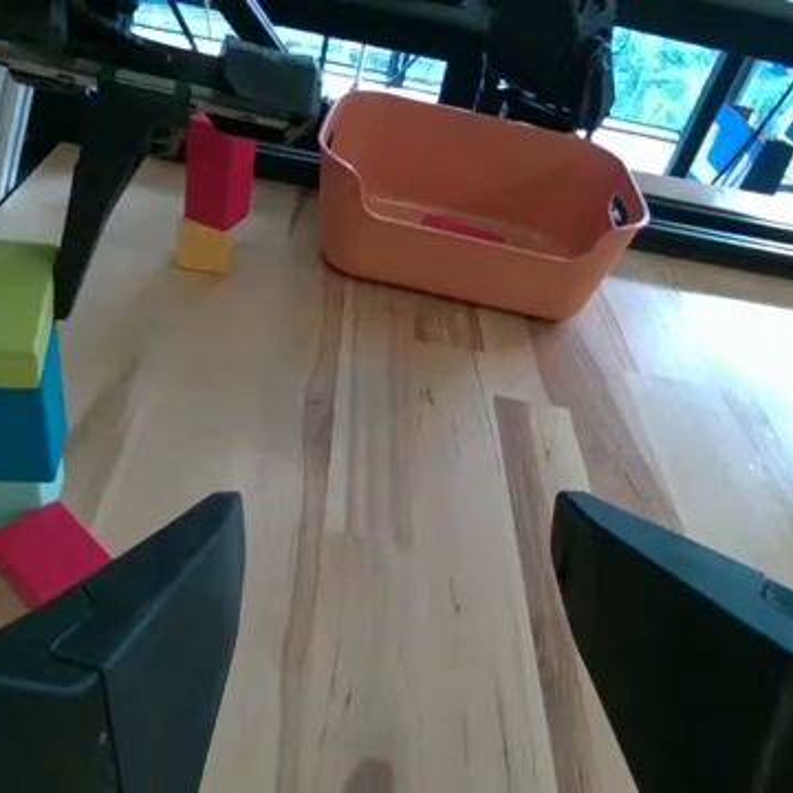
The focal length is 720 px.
Query: If a waterline drawn on the image rose steadily from its bottom edge, which of the flat red block at (51,549) or the upright blue block at (16,419) would it reach last?
Result: the upright blue block
Query: If your eyes travel up the frame, which of the upright blue block at (16,419) or the flat red block at (51,549) is the final one they meet?
Result: the upright blue block
Query: Which direction in the camera image, left or right, would you advise sending the gripper so it ends up farther from the teal block at (16,490)?
Result: right
